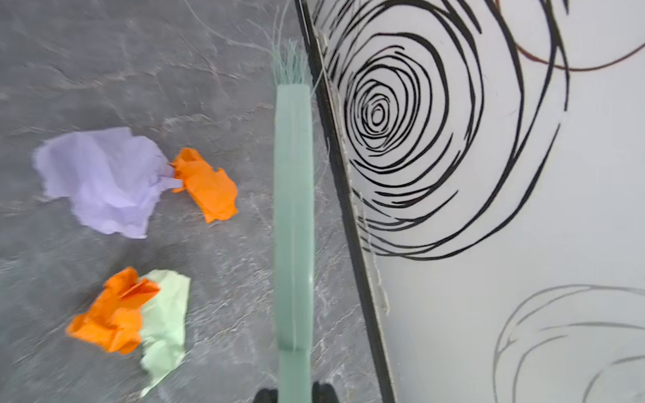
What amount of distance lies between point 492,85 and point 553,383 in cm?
22.5

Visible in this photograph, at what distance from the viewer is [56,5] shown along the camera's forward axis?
0.710 ft

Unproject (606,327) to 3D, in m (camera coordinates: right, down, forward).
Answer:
(0.194, 0.082, 0.252)

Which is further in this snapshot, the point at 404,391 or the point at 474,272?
the point at 404,391

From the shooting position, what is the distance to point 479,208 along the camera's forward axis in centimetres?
30.7

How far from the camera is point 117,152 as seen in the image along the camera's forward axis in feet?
0.689

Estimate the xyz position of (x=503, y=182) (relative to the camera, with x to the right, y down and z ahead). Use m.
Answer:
(0.144, -0.014, 0.290)

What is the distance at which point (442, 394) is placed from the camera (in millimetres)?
357

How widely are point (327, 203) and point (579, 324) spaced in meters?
0.211

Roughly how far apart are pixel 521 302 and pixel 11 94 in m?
0.390

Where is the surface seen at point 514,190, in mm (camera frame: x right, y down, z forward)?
(150, -8, 285)

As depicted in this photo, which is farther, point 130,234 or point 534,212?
point 534,212

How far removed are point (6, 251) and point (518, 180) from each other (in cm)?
35.2

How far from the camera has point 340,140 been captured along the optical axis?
421 millimetres

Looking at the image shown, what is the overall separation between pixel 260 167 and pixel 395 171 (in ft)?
0.494

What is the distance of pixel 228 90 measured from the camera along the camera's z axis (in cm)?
28.7

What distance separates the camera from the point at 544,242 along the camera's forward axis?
274 mm

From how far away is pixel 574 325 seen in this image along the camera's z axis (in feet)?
0.871

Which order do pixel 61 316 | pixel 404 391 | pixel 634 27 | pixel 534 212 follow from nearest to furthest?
pixel 61 316, pixel 634 27, pixel 534 212, pixel 404 391

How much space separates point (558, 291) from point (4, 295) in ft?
1.209

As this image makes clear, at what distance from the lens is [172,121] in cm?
25.3

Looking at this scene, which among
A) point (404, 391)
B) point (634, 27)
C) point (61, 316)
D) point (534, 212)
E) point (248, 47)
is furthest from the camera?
point (404, 391)

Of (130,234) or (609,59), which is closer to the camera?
(130,234)
